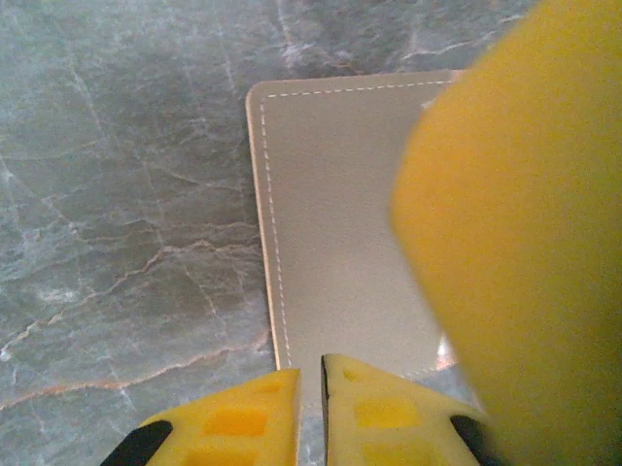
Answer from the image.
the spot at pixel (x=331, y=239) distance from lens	4.6 in
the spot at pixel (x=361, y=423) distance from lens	2.5 in
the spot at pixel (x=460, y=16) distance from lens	4.4 in
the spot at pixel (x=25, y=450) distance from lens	4.3 in
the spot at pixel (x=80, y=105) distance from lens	3.4 in
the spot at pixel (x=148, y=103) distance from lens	3.6 in
